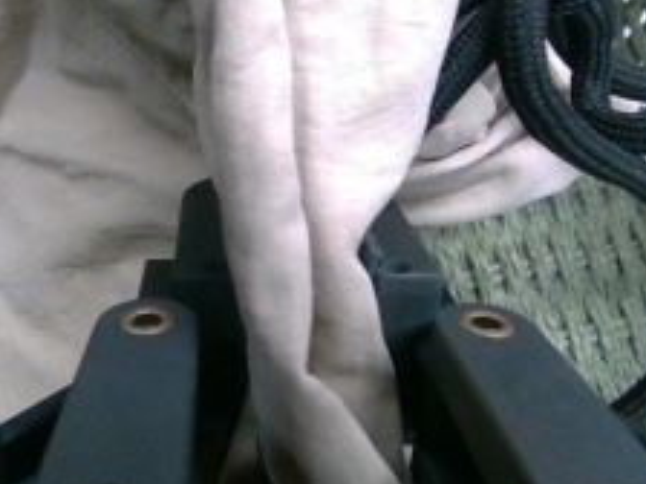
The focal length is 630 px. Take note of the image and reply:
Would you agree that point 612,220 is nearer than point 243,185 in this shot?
No

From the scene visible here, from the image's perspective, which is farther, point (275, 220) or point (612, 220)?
point (612, 220)

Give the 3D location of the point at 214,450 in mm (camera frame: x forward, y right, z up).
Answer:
(83, -15, -28)

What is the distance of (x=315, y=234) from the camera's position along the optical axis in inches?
3.05

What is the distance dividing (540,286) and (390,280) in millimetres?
144

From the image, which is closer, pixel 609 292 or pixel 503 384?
pixel 503 384

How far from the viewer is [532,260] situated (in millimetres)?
214

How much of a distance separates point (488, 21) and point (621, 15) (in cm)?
16.0

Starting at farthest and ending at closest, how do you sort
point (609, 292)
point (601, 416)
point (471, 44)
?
1. point (609, 292)
2. point (471, 44)
3. point (601, 416)

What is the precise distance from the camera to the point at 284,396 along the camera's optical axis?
0.071 m

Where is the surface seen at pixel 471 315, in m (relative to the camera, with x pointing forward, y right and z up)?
(0.082, 0.018, -0.009)

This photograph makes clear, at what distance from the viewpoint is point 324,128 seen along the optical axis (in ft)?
0.258

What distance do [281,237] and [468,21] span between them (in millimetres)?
49

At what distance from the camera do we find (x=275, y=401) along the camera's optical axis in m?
0.072

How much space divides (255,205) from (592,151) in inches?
2.21

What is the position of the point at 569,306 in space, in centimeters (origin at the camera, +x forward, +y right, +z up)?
(21.2, 7.8, -2.1)

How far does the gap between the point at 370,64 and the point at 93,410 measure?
0.053 m

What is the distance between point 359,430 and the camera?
0.241 feet

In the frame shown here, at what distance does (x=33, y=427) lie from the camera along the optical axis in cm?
6.7

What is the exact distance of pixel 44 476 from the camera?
2.00 inches

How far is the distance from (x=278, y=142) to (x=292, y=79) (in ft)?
0.034

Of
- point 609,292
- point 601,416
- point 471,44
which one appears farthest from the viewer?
point 609,292

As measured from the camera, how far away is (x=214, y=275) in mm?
81
